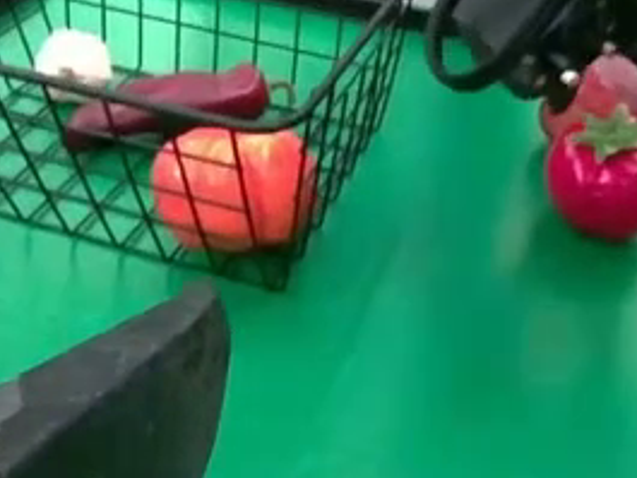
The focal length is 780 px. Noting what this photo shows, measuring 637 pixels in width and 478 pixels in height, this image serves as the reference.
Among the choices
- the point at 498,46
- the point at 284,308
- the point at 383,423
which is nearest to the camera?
the point at 498,46

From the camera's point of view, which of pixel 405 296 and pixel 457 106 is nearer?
pixel 405 296

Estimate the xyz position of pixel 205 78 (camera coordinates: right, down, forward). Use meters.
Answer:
(-0.067, -0.098, 0.479)

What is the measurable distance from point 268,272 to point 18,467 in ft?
1.13

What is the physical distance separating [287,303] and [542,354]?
12.7 centimetres

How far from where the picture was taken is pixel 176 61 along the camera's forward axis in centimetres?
55.7

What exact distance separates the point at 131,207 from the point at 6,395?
0.38 metres

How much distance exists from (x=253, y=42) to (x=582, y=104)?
251mm

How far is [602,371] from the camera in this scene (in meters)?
0.36

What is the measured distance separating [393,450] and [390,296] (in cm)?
8.7

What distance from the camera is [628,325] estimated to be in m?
0.38

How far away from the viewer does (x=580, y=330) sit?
379 mm

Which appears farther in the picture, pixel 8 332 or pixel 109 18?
pixel 109 18

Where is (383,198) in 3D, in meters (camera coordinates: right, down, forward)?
(0.039, -0.024, 0.452)

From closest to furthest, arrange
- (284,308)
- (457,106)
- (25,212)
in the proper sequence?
(284,308) < (25,212) < (457,106)

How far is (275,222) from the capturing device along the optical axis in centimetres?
37.7

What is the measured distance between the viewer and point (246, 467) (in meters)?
0.33

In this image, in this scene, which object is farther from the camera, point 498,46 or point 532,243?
point 532,243

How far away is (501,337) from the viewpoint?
377mm

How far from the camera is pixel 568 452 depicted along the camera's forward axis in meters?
0.33

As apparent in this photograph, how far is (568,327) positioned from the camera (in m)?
0.38

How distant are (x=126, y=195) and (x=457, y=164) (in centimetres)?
19.5

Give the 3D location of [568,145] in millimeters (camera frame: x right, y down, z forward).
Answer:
(135, -50, 406)
